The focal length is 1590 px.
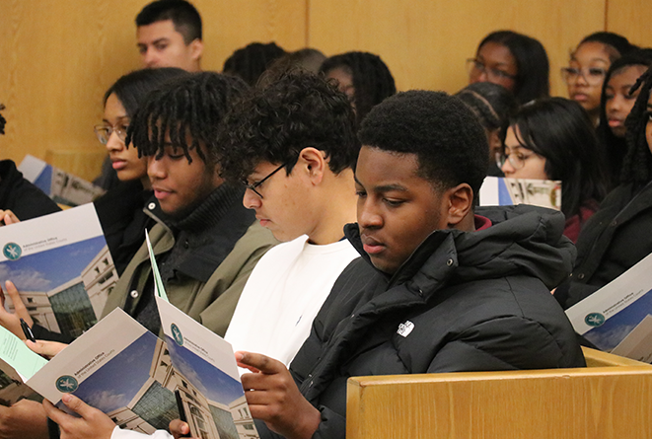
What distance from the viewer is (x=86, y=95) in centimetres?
964

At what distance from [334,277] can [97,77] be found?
6.25 metres

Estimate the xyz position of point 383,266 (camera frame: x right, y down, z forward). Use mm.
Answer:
(105, 87, 2923)

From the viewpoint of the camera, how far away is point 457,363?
252cm

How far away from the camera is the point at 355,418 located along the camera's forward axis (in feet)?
7.79

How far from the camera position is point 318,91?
3.87 metres

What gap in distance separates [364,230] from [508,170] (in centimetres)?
322

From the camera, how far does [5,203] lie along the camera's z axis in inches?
241

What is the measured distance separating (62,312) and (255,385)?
2469 mm

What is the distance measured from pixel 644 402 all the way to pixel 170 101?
2365 millimetres

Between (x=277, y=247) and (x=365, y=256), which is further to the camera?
(x=277, y=247)

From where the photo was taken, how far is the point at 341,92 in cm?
397

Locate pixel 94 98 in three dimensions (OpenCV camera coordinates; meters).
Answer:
(-1.41, -0.74, 9.68)

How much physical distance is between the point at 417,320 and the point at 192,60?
6.79m

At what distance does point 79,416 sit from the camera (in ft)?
10.6

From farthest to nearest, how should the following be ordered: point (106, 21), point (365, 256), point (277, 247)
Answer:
point (106, 21), point (277, 247), point (365, 256)

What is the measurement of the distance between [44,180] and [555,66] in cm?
441

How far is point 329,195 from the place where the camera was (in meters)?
3.76

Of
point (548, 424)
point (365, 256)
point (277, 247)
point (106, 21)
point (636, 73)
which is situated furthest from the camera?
point (106, 21)

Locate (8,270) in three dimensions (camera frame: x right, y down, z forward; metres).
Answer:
(-0.95, 0.15, 4.73)

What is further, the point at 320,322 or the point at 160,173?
the point at 160,173

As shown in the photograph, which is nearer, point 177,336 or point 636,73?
point 177,336

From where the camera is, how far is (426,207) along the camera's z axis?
2.81m
